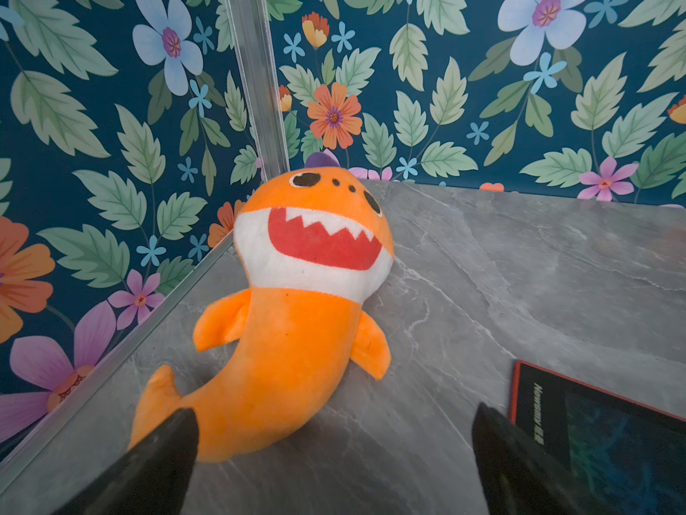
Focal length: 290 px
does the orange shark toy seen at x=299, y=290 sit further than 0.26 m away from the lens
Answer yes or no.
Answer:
no
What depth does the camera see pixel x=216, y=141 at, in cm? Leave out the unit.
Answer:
36.9
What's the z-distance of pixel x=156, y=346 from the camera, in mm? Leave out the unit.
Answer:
244
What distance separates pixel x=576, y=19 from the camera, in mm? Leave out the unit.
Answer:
295
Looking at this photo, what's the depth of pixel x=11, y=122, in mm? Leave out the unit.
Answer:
199
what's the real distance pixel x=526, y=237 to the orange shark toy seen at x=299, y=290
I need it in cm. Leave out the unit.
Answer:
26.5
